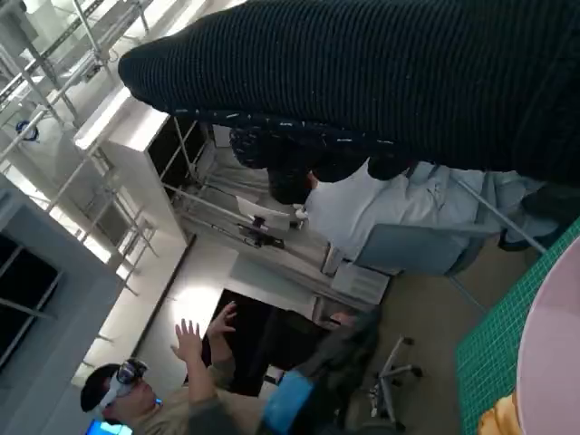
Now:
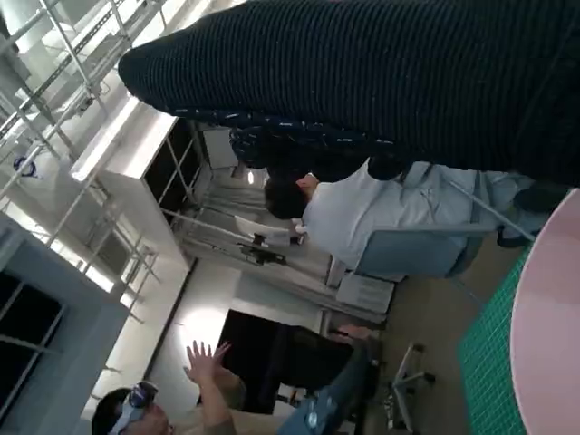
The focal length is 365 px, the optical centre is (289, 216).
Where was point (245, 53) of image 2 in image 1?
moved
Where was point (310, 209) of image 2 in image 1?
[313, 197]
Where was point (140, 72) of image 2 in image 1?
on the gripper
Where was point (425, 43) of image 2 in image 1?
on the gripper
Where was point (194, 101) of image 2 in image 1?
on the gripper
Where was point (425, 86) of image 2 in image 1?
on the gripper
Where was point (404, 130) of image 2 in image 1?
on the gripper
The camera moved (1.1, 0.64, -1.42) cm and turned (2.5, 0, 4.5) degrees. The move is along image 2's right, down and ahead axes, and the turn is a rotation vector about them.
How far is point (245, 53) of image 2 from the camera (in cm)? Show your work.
Match in image 1: it moved, so can't triangulate
Estimated depth ≈ 7.4 cm
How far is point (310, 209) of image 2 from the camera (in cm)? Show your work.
Match in image 1: (313, 197)
Lens distortion: small
Corrected for the turn = (313, 197) rotated by (-2.5, 0, -4.5) degrees = (312, 211)
Shift in x = 312 - 310 = 2 px, too small to triangulate
Estimated depth ≈ 130.8 cm
